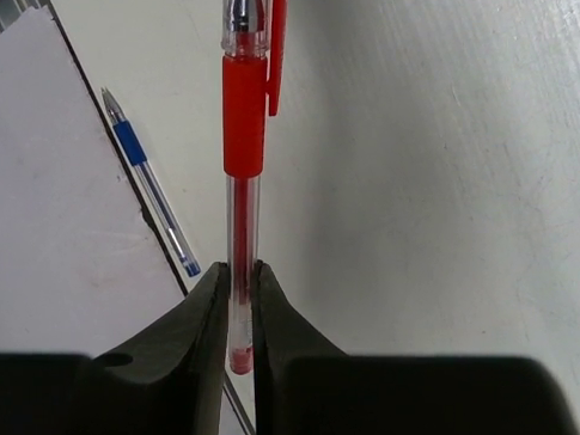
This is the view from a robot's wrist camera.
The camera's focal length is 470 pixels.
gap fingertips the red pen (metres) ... 0.079
